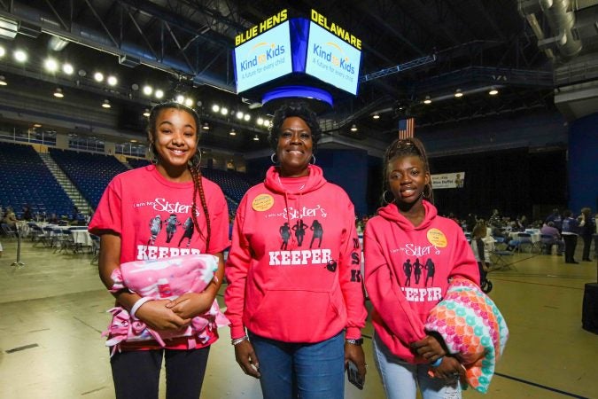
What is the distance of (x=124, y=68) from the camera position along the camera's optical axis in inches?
599

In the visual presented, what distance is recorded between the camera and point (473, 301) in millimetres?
1233

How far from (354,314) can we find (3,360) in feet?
10.0

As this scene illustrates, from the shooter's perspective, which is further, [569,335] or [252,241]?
[569,335]

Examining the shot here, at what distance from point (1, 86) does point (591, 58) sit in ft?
73.8

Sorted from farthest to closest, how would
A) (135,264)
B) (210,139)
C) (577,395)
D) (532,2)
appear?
(210,139) → (532,2) → (577,395) → (135,264)

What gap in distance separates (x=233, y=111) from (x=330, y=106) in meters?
8.96

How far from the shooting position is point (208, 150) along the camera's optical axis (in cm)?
2397

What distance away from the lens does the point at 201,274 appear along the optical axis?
3.82ft

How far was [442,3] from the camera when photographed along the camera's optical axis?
1029 centimetres

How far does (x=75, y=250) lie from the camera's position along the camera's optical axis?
9625 mm

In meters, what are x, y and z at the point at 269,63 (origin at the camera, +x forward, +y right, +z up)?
(8.12, -0.69, 3.23)

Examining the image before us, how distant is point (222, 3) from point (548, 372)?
445 inches

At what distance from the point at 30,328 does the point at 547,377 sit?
4721 mm

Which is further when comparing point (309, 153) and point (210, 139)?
point (210, 139)

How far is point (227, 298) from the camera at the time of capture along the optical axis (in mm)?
1370

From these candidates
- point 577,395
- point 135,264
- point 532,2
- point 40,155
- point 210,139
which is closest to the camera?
point 135,264

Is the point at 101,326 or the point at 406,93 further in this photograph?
the point at 406,93

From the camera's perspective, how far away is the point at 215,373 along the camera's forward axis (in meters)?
2.60

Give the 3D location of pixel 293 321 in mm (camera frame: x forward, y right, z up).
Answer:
(1237, -19, -441)

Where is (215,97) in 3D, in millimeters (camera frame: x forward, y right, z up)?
(18234, -4438, 5406)

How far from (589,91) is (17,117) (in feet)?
73.8

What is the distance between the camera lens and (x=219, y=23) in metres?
10.4
